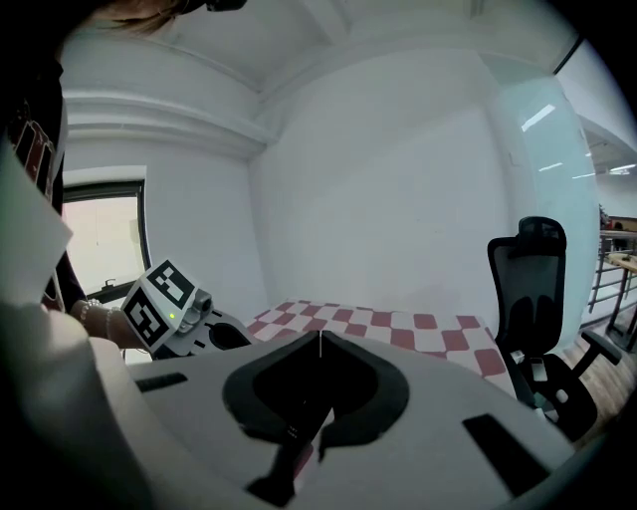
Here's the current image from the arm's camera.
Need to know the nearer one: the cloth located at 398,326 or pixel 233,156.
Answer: cloth located at 398,326
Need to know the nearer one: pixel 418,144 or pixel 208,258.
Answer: pixel 418,144
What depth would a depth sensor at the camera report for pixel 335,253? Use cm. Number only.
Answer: 117
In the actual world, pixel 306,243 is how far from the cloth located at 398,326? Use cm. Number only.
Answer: 102
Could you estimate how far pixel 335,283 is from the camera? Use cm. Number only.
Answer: 122
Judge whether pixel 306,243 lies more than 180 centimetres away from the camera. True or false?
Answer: False.
